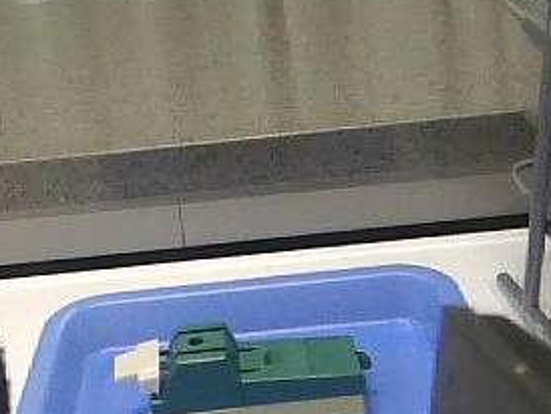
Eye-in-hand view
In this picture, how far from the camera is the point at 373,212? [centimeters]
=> 76 cm or so.
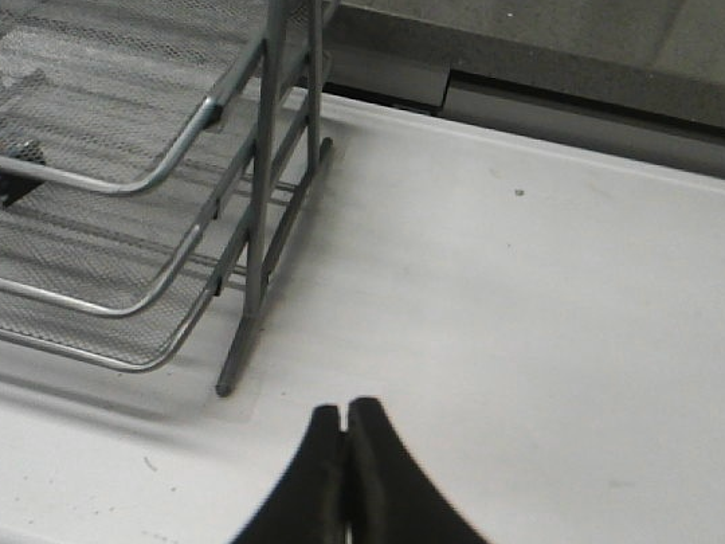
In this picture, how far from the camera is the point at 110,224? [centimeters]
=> 48 cm or so.
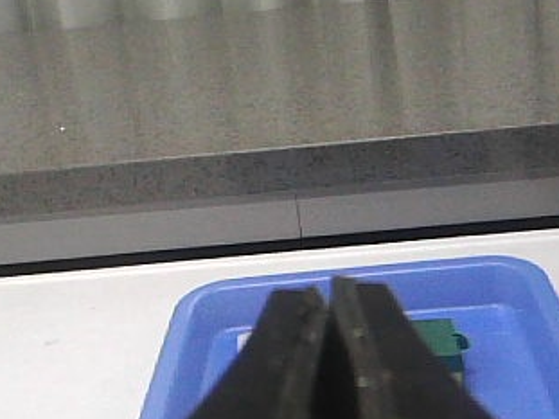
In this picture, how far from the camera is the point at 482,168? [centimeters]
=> 73 cm or so.
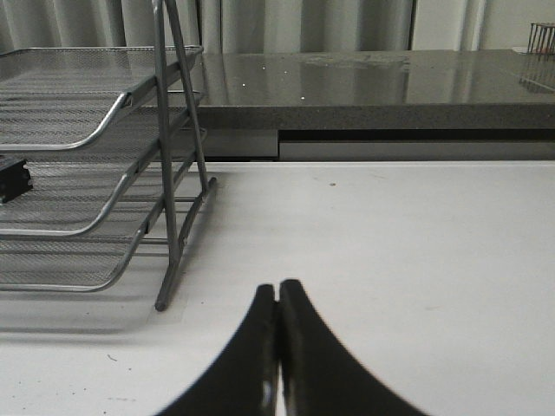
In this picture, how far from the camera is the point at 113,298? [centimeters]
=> 41 cm or so.
